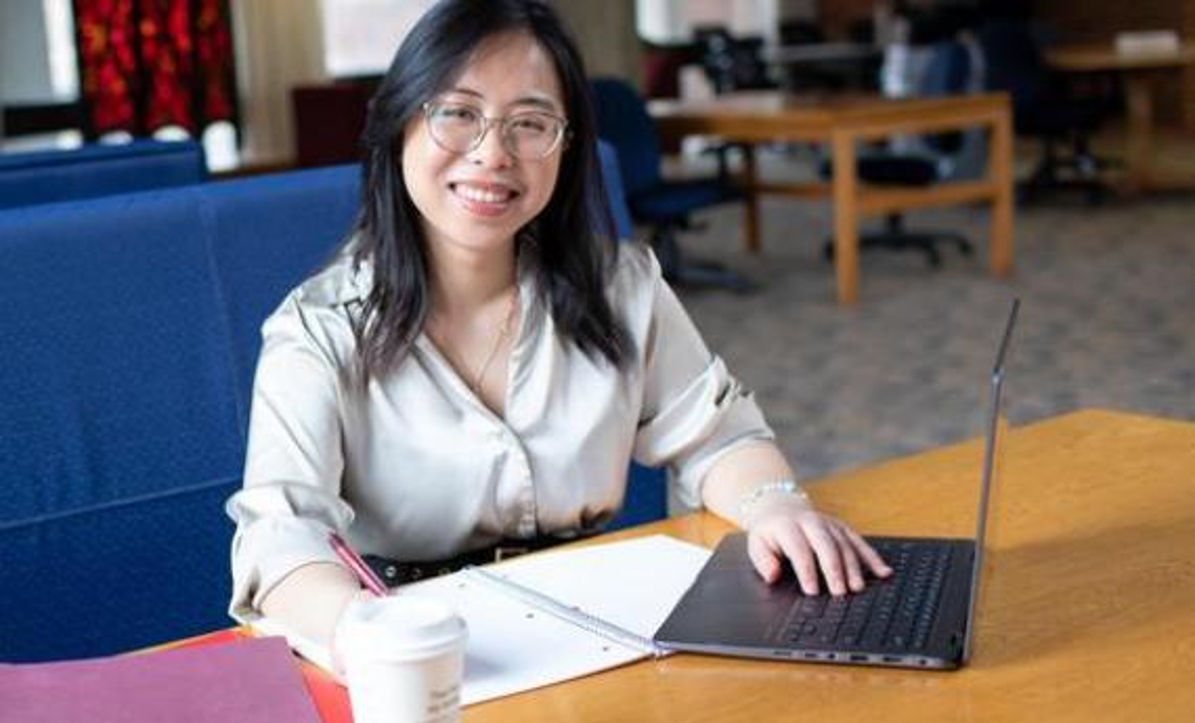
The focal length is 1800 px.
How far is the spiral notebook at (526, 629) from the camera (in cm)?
149.9
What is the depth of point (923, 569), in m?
1.438
